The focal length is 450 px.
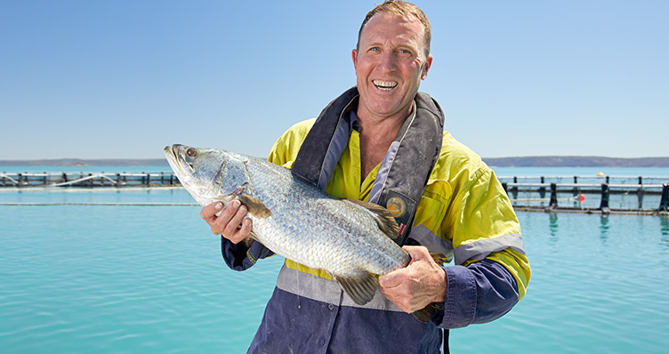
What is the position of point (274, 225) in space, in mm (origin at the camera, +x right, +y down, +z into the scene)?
(-284, 229, 2141)

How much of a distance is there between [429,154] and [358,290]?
2.41 ft

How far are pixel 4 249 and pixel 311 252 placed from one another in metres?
14.3

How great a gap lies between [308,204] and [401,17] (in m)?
1.04

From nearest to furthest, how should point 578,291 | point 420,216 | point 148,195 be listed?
1. point 420,216
2. point 578,291
3. point 148,195

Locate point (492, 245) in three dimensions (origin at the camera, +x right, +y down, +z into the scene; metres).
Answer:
(0.69, 0.30, 1.94)

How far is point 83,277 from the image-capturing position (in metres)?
10.2

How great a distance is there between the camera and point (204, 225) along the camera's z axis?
18.6 m

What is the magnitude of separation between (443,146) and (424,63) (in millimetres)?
459

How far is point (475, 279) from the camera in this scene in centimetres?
183

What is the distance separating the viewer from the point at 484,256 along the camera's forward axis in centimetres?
196

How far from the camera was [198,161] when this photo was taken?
2.36 m

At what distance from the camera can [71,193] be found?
29647 mm

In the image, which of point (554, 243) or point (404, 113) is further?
point (554, 243)

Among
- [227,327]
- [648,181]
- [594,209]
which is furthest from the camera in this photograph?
[648,181]

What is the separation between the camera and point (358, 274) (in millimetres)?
2031

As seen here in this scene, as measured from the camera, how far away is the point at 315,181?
2.29 meters

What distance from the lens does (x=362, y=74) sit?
91.0 inches

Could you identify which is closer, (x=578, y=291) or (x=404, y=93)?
(x=404, y=93)

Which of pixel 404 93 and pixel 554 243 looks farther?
pixel 554 243

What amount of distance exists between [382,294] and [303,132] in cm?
102

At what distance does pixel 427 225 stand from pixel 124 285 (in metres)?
9.34

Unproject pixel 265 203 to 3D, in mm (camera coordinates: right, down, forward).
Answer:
(-333, 126, 2183)
